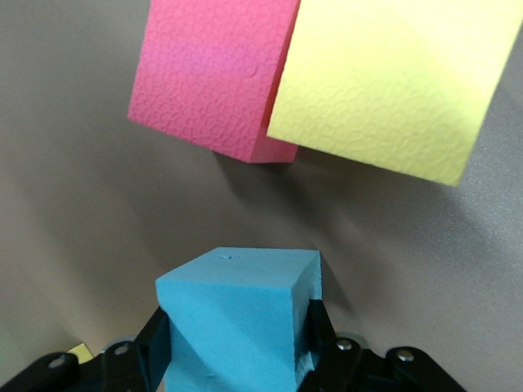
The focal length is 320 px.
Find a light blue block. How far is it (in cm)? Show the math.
Pixel: (234, 302)
Endpoints: (171, 319), (304, 319)
Size in the image = 304 - 171 = 133 px
Actual size ~ 5.5 cm
Depth = focal length * actual size / size in the image = 320 * 5.5 / 133 = 13.2 cm
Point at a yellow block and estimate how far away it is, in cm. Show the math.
Pixel: (389, 82)
Endpoints: (291, 42), (492, 94)
Size in the image = sqrt((492 - 291)**2 + (94 - 42)**2) = 208 px
Actual size ~ 5.9 cm
Depth = focal length * actual size / size in the image = 320 * 5.9 / 208 = 9.1 cm
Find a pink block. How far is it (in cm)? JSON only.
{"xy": [213, 56], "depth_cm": 11.4}
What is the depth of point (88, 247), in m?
0.228
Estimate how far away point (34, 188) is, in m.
0.242
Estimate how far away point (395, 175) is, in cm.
15.2
